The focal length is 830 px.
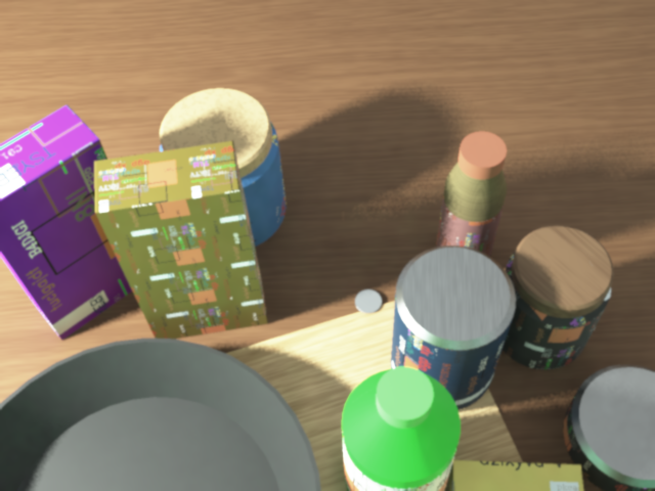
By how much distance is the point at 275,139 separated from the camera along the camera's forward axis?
0.615m

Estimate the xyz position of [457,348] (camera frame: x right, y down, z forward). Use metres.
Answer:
(0.078, 0.061, 0.497)

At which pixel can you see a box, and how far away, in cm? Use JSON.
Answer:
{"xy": [183, 238], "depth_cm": 51.7}

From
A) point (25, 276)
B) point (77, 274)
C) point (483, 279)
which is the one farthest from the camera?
point (77, 274)

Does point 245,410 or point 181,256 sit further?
point 245,410

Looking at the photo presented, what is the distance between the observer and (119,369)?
1.912ft

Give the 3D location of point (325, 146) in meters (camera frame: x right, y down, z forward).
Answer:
(-0.001, -0.086, 0.721)

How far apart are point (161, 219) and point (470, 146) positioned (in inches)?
8.07

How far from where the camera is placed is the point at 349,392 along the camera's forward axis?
23.52 inches

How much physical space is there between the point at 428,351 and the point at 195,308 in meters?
0.177

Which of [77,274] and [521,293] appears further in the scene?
[77,274]

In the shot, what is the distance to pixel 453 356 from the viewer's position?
0.505 meters

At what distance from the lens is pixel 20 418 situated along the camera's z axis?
0.562 meters

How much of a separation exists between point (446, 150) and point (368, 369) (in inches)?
8.47

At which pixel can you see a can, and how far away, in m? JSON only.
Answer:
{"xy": [452, 319], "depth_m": 0.503}

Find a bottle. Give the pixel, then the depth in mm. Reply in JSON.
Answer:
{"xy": [399, 433], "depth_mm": 448}

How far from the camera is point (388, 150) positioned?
0.716 m

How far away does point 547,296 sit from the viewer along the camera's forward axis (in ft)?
1.737

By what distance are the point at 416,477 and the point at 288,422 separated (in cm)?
11.5

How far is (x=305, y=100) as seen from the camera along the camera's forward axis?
29.53 inches
